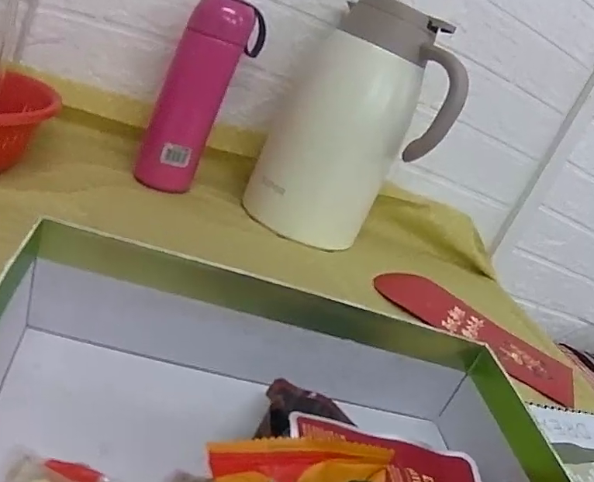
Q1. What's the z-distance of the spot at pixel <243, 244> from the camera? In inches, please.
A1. about 21.1 inches

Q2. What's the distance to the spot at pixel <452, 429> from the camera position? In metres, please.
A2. about 0.347 metres

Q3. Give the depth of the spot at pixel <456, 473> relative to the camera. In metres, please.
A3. about 0.284 metres

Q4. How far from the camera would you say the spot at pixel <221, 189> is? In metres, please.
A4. about 0.628 metres

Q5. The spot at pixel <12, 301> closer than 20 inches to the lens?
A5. yes

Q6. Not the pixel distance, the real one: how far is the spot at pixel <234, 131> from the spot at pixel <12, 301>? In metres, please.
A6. about 0.412 metres

